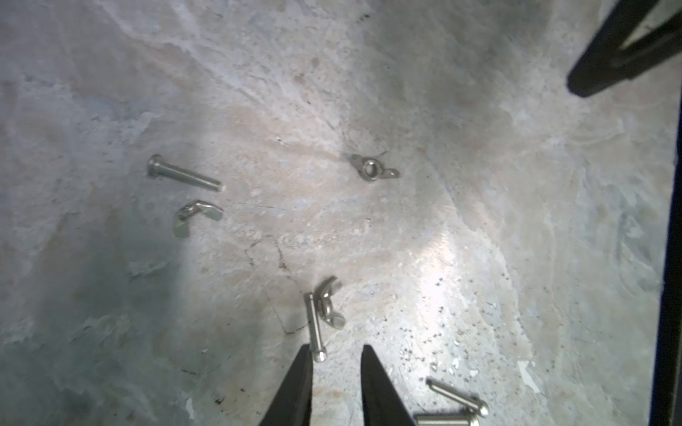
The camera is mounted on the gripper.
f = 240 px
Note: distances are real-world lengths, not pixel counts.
Give me the direct distance from the spot at (313, 407) to the spot at (126, 202). Round it. About 16 centimeters.
Camera distance of the spot at (490, 31)? Round it. About 15 centimeters.
From the camera, how far is the spot at (313, 407)? Round it. About 15 centimeters.
Compute the depth of the spot at (167, 343) in camera coordinates. Round it. About 14 centimeters.
Less than 7 centimeters between the lens and the spot at (538, 369)? No.
Distance between the spot at (538, 369) and the spot at (490, 31) please
Round it. About 20 centimeters.
